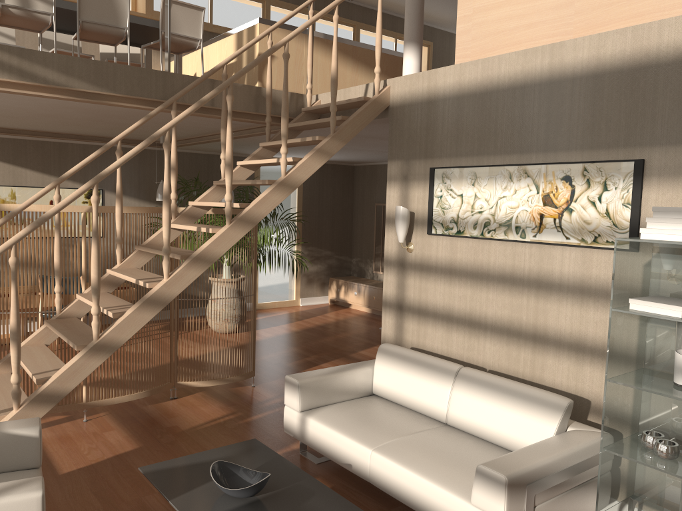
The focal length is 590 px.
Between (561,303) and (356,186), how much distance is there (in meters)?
6.97

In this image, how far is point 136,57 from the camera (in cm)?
669

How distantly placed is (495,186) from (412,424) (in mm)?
1605

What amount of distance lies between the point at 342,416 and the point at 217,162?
5.84 metres

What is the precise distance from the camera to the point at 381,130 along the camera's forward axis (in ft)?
18.0

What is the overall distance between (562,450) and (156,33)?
5.44 m

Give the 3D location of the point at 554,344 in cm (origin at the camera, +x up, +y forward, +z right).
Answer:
(-54, 356, 129)

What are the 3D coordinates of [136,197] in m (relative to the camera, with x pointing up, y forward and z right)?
(0.78, 8.01, -2.77)

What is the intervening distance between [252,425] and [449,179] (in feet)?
7.75

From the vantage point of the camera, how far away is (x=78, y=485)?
11.5 feet

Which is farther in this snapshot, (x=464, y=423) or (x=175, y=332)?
(x=175, y=332)

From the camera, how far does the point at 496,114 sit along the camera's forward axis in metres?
3.84

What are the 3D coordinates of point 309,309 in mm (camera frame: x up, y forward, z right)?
(-865, 9525, -510)

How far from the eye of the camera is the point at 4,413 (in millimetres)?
3256

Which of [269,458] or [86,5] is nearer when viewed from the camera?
[269,458]

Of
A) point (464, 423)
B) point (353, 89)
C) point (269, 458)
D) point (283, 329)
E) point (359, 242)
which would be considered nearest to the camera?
point (269, 458)

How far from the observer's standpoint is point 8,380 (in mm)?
3838

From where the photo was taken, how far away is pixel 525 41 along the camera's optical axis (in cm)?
388

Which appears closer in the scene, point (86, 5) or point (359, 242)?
point (86, 5)

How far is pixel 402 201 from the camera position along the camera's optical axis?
456 centimetres

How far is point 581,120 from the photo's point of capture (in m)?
3.37

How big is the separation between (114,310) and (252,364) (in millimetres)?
1994

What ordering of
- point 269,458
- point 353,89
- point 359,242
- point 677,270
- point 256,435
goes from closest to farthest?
point 677,270 → point 269,458 → point 256,435 → point 353,89 → point 359,242
